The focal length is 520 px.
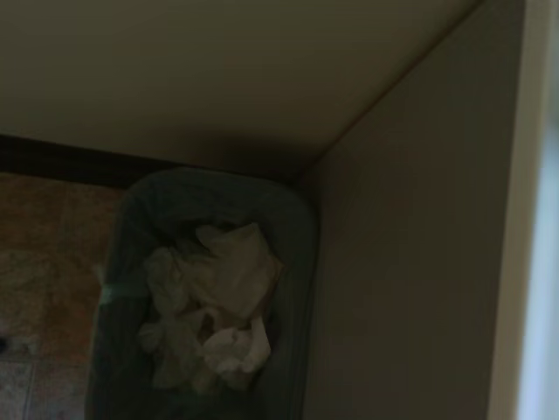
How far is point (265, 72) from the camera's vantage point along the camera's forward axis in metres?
0.575

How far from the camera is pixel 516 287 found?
284mm

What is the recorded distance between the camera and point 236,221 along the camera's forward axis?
883 mm

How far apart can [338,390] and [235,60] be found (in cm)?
37.6

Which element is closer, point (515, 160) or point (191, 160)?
point (515, 160)

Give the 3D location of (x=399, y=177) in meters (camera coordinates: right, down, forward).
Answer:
(0.105, -0.033, 0.488)

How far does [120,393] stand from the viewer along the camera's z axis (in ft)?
2.587

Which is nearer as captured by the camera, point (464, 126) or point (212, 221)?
point (464, 126)

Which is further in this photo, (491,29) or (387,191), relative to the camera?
(387,191)

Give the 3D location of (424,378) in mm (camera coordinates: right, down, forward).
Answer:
(102, 123, 391)

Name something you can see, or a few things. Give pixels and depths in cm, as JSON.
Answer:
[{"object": "tissue", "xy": [230, 268], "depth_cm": 90.2}]

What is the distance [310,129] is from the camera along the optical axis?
2.372ft

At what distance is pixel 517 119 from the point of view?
293mm

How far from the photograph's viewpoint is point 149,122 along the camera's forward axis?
796 millimetres

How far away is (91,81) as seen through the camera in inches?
26.54

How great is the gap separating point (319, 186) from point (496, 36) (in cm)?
44.5

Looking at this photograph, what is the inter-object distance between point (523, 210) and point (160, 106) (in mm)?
556

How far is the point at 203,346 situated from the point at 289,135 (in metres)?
0.393
